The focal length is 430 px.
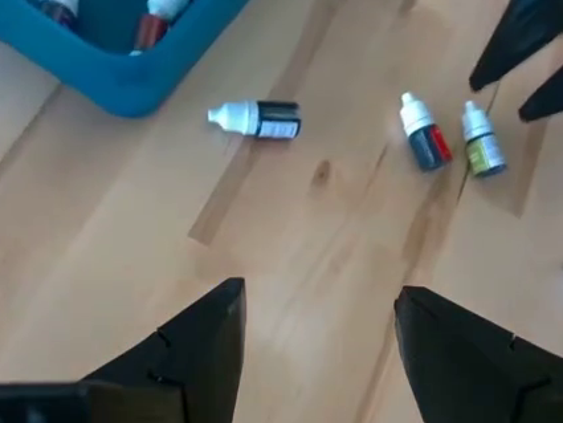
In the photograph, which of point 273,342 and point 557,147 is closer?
point 273,342

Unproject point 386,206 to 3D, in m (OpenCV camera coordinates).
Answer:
(0.061, -0.003, 0.249)

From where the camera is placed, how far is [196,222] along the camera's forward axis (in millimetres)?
219

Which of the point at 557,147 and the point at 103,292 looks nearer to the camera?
the point at 103,292

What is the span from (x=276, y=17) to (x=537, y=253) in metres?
0.219

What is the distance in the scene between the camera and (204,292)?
8.31 inches

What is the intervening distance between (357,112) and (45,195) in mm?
176

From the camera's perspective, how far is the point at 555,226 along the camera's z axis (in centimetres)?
27.7

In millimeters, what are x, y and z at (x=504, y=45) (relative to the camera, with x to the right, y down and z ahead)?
(121, -90, 234)

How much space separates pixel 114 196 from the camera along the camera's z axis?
21.2 centimetres

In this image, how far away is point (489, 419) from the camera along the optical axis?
66 mm

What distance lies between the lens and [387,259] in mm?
240

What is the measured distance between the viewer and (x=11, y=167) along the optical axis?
204 mm

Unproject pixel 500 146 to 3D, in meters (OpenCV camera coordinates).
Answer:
(0.145, -0.043, 0.283)

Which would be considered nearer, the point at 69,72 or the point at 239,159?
the point at 69,72

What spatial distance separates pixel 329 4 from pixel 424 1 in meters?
0.073

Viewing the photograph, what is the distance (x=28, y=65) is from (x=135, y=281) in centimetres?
12.3

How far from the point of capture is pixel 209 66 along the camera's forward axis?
24.4 cm

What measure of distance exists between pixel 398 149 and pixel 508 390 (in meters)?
0.213

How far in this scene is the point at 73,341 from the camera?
0.627 ft

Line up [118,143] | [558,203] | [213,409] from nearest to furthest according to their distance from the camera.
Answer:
[213,409]
[118,143]
[558,203]

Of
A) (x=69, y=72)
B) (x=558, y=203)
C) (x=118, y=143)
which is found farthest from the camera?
(x=558, y=203)

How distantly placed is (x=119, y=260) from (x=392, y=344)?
147 mm
